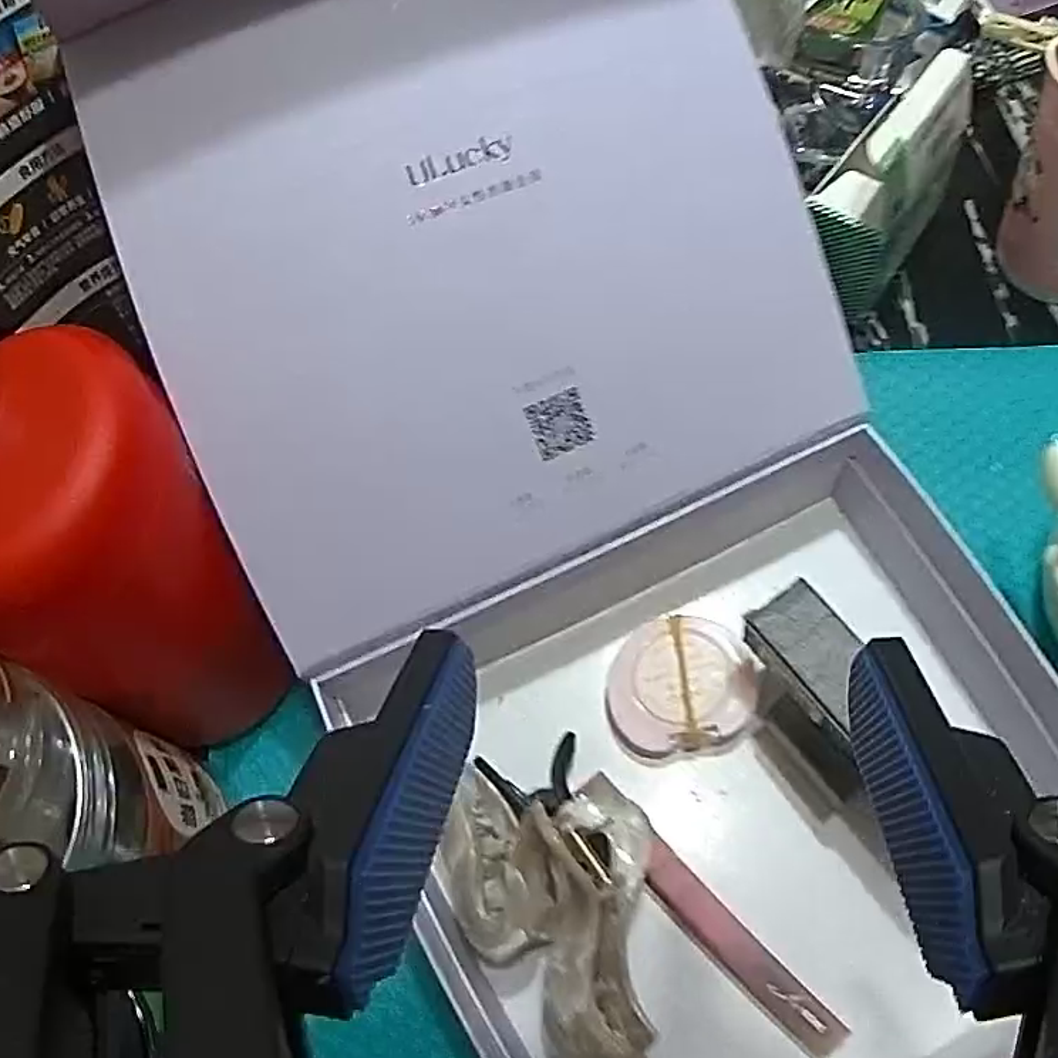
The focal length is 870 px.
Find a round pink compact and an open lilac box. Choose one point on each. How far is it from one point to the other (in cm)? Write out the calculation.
Round pink compact: pixel (677, 686), depth ≈ 30.7 cm
Open lilac box: pixel (1027, 686), depth ≈ 28.2 cm
Gap across the image ≈ 12.5 cm
Depth gap = 30.7 - 28.2 = 2.5 cm
Distance = √(gap across the image² + depth gap²) = √(12.5² + 2.5²) = 12.7 cm
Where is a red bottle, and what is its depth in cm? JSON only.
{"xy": [73, 514], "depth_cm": 19.4}
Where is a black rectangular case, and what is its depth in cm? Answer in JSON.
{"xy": [801, 686], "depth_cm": 27.0}
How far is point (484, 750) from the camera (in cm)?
30.2
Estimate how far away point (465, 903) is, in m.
0.243
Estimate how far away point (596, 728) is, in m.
0.309
